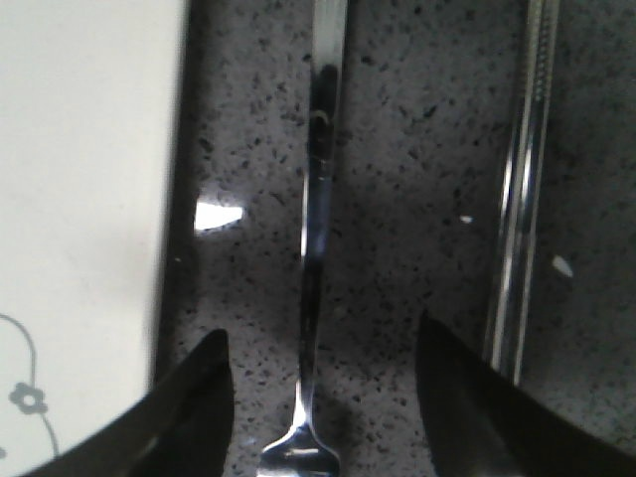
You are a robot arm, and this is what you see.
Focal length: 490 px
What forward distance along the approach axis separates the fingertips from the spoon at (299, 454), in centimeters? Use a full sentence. The gripper's remaining advance to be level with the spoon at (299, 454) is 1.7 centimeters.
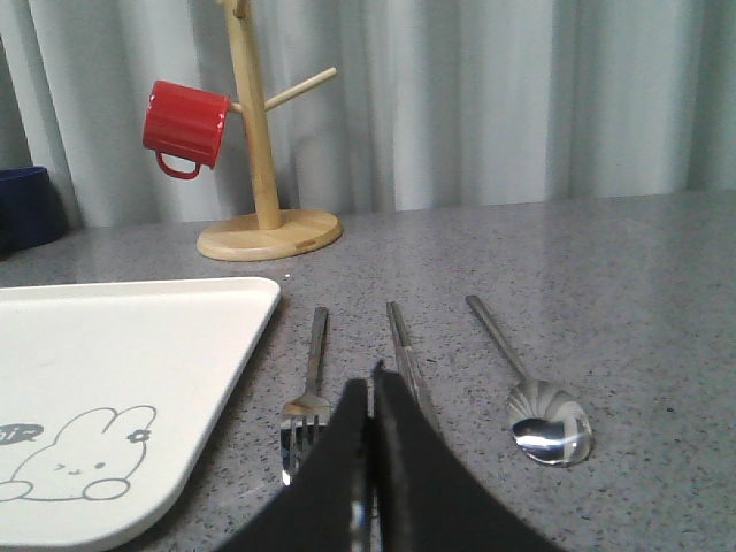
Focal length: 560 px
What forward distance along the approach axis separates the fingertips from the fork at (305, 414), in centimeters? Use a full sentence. The gripper's remaining advance to be level with the fork at (305, 414) is 12.2 centimeters.
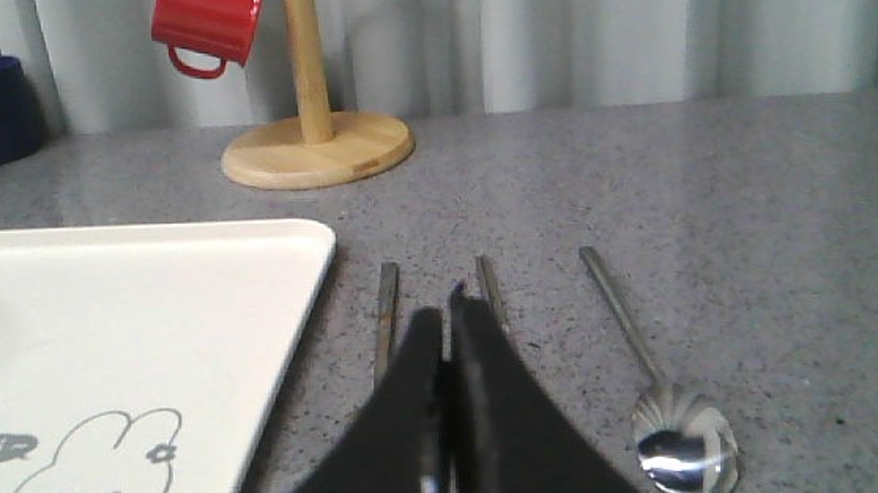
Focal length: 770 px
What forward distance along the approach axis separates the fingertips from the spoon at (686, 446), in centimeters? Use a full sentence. The gripper's remaining advance to be level with the spoon at (686, 446) is 13.5 centimeters.
